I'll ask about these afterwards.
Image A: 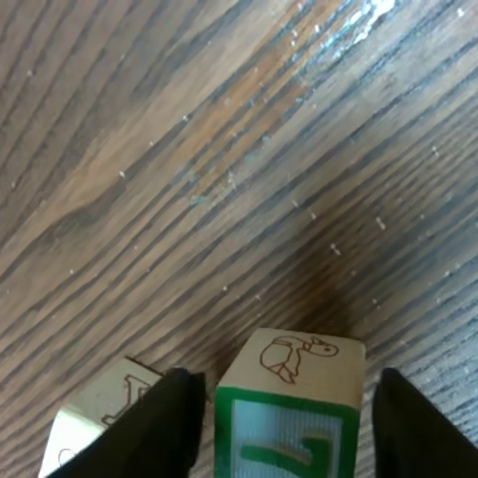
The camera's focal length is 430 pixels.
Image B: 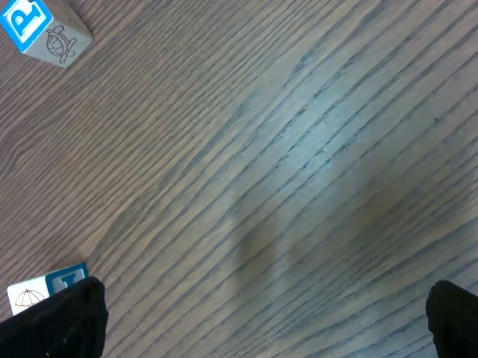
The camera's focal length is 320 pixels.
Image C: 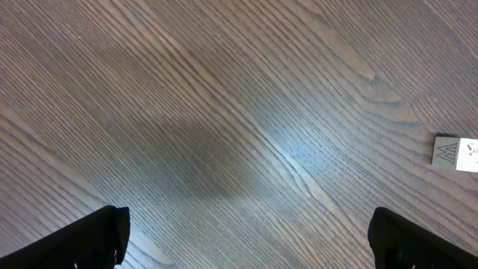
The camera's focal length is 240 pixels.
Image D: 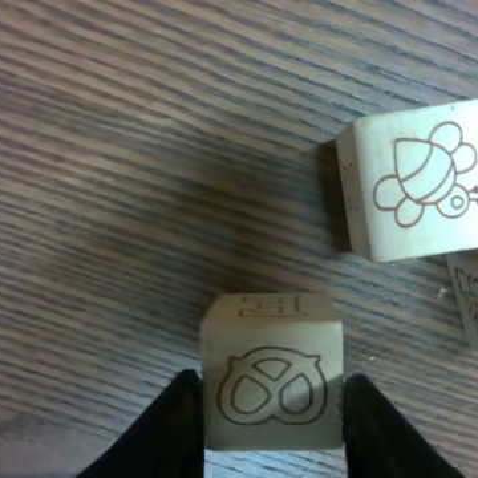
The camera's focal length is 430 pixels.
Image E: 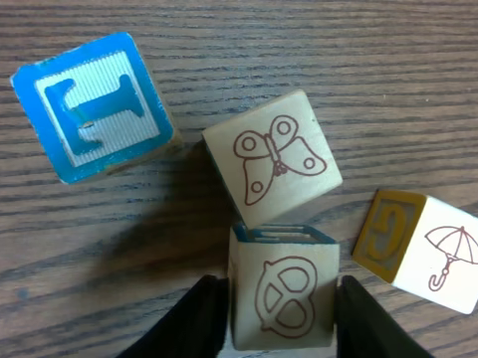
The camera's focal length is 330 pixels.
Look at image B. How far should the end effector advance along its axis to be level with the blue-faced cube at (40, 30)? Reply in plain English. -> In the gripper's forward direction, the gap from the tips to the blue-faced cube at (40, 30) measures 13.5 centimeters.
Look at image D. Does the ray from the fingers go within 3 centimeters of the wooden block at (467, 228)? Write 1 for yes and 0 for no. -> 0
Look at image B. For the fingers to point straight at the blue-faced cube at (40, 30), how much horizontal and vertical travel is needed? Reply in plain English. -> Lining the jaws up with the blue-faced cube at (40, 30) requires a translation of 13.9 centimeters to the left and 7.2 centimeters up.
